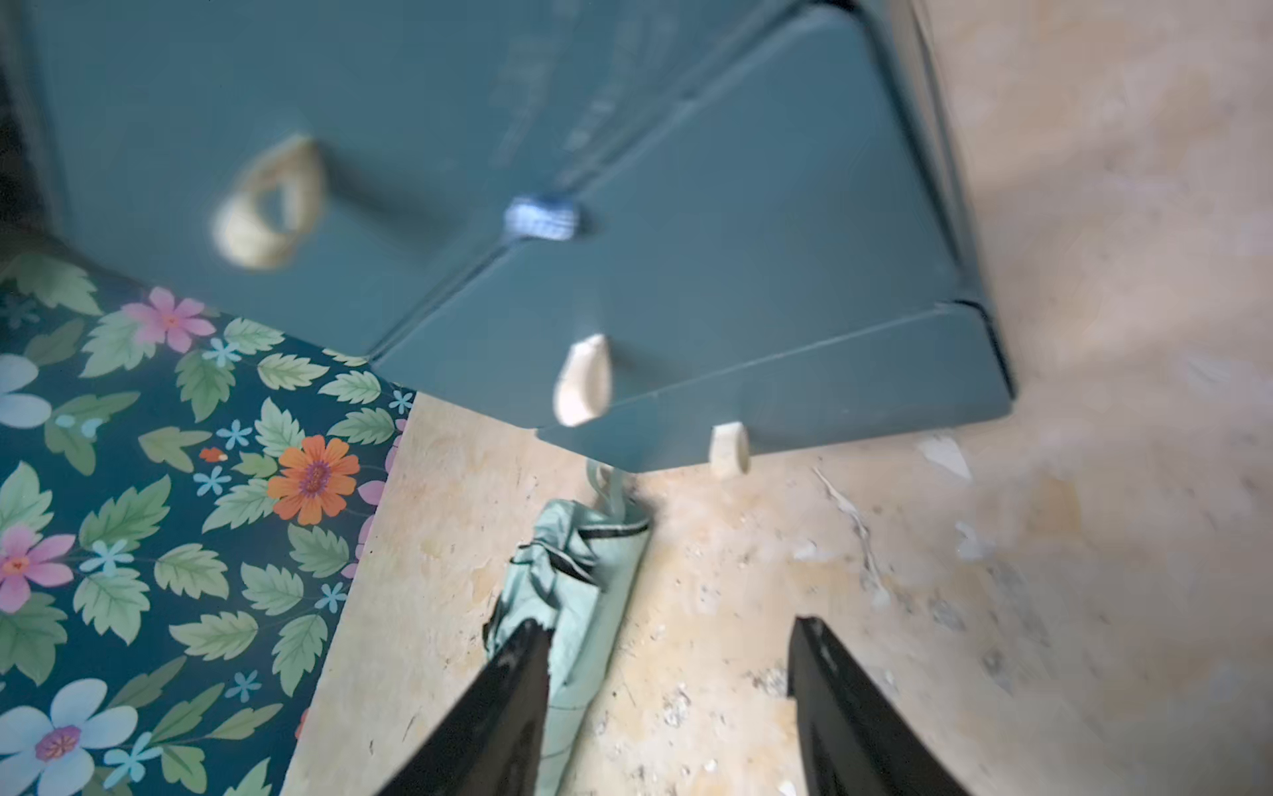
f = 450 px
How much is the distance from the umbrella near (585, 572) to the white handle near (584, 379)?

About 13 cm

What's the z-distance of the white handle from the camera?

About 12 cm

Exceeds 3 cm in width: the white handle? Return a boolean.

False

